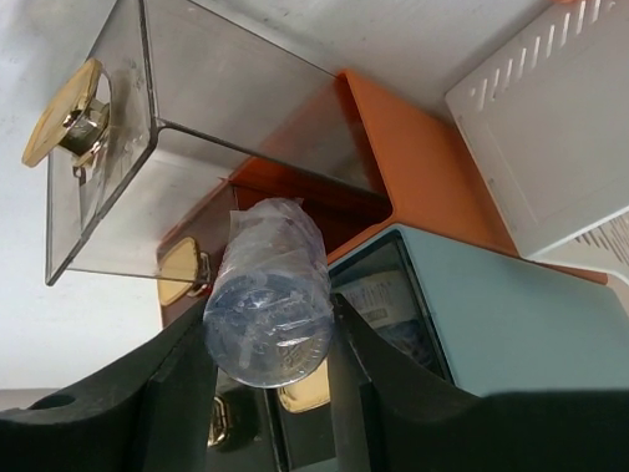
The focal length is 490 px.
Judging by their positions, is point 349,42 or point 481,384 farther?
point 349,42

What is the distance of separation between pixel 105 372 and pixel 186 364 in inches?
0.63

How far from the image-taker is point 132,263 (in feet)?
1.02

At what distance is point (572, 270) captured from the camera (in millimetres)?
267

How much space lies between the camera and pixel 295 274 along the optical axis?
12.5 cm

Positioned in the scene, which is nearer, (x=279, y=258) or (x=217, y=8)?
(x=279, y=258)

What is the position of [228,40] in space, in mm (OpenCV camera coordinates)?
(-28, -64, 160)

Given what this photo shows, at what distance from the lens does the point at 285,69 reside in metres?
0.18

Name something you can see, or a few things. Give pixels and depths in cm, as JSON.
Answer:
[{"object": "teal drawer box", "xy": [512, 326], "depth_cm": 18.4}]

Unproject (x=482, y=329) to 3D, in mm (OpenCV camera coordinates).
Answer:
(56, 31, 167)

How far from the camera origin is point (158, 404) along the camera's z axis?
0.08m

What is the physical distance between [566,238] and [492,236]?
1.20 inches

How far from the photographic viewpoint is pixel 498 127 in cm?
21.4

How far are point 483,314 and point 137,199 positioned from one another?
0.18m

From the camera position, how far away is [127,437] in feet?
0.21

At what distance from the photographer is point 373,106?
0.20 metres

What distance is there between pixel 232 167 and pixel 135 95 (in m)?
0.12

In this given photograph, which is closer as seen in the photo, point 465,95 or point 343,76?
point 343,76
